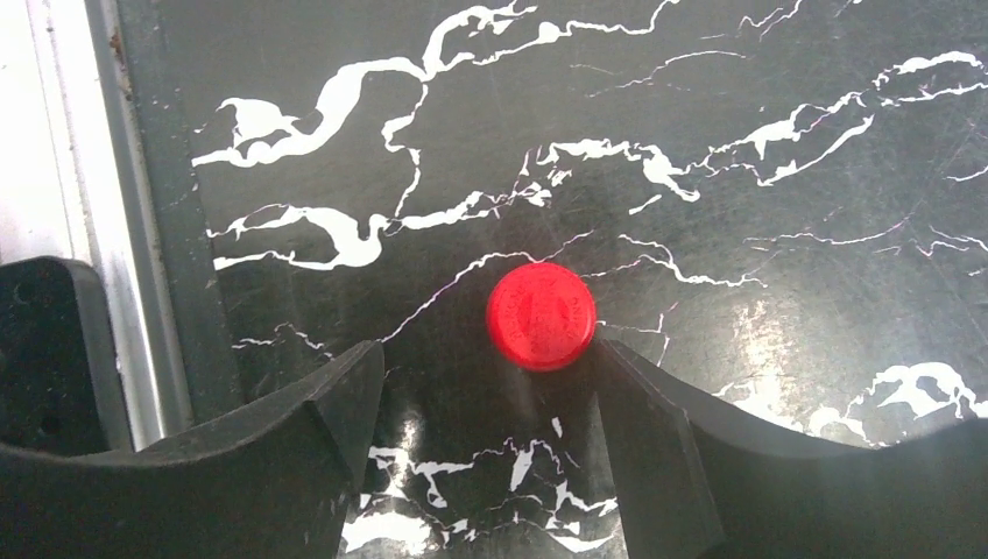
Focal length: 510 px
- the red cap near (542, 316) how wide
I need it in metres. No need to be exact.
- Maybe 0.03m.
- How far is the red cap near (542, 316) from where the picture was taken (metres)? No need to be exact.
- Roughly 0.14m from the viewpoint.
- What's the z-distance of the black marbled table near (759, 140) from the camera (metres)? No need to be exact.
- It's roughly 0.16m from the lens.
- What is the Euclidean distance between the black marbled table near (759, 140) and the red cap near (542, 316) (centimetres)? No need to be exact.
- Roughly 9cm in a straight line.
